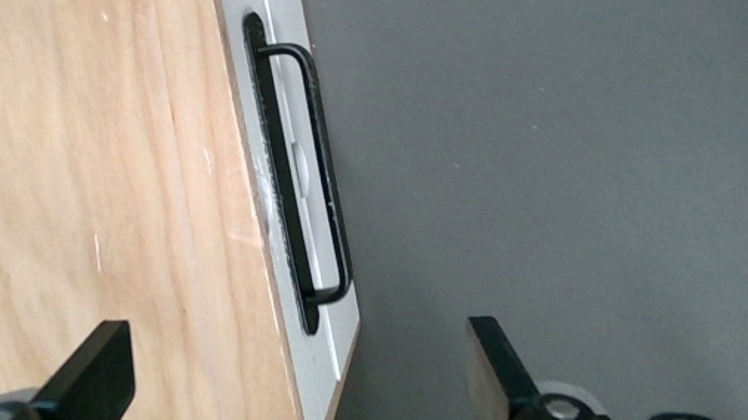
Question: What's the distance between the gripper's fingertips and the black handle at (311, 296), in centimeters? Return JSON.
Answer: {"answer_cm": 20.4}

